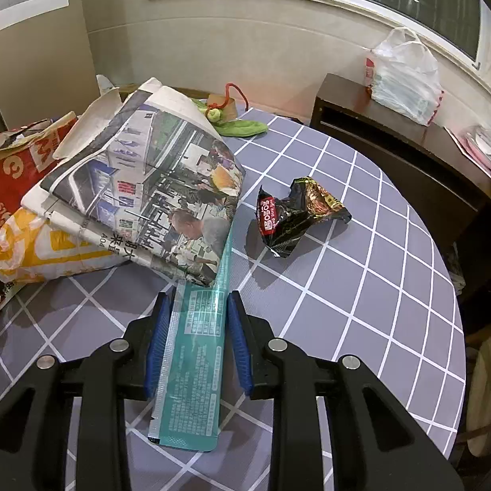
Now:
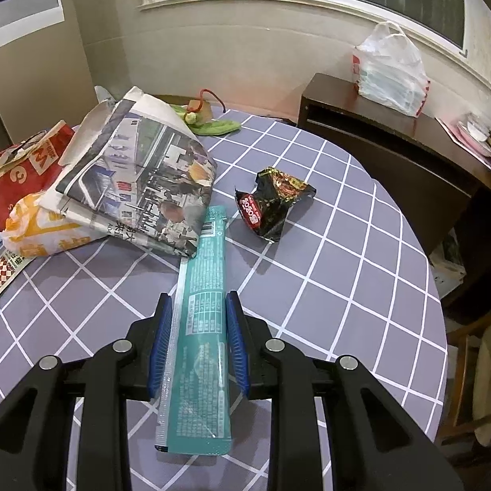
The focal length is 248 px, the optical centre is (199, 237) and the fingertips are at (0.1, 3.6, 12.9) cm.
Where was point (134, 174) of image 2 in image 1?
[142, 174]
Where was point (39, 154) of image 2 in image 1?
[42, 146]
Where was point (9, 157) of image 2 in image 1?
[5, 142]
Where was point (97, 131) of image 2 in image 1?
[104, 122]
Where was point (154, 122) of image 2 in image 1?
[173, 117]
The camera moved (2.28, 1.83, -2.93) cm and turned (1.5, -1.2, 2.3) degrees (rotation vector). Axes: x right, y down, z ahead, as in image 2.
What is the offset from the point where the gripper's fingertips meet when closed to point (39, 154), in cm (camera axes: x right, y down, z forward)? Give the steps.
Match in image 1: (42, 146)
Lens distortion: too large to triangulate
Estimated depth ≈ 16.5 cm
Right of the camera ≈ -13.2 cm
Down from the camera ≈ -6.9 cm
Offset = (right, down, depth) - fingertips = (-13.2, -6.9, 16.5) - (0.1, 3.6, 12.9) = (-13.3, -10.5, 3.6) cm
Between the fingers? no
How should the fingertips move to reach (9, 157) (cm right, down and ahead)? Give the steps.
Match in image 1: (5, 142)
Lens distortion: too large to triangulate
Estimated depth ≈ 15.0 cm
Right of the camera ≈ -15.6 cm
Down from the camera ≈ -6.6 cm
Offset = (right, down, depth) - fingertips = (-15.6, -6.6, 15.0) - (0.1, 3.6, 12.9) = (-15.7, -10.2, 2.1) cm
Between the fingers? no
